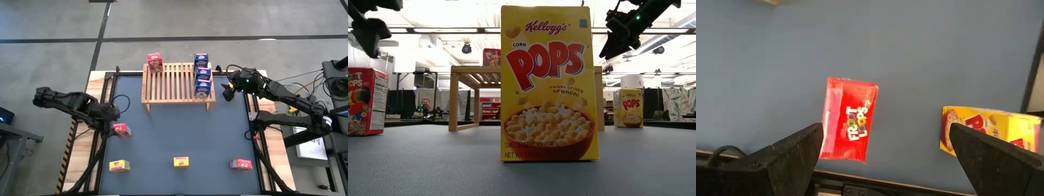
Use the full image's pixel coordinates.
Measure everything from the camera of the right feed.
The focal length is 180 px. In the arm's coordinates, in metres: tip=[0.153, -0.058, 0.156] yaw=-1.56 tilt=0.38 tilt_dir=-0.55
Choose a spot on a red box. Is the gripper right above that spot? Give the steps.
Red box: at (848, 119)
Spot straight below the gripper: (872, 119)
Gap right in the image ≈ -0.020 m
Gap up in the image ≈ 0.000 m
Image right, in the arm's axes = (cos(yaw), sin(yaw)) = (cos(-1.56), sin(-1.56)) = (0.011, -1.000)
Image up, in the arm's axes = (-sin(yaw), cos(yaw)) = (1.000, 0.011)
Move = gap right × image right + gap up × image up = -0.020 × (0.011, -1.000) + 0.000 × (1.000, 0.011) = (0.000, 0.020) m
Target = tip + move = (0.153, -0.058) + (0.000, 0.020) = (0.153, -0.038) m
Length of the move = √(0.000² + 0.020²) = 0.02000 m
Lined up (within 0.02 m)? 0.02000 ≥ 0.02, so no
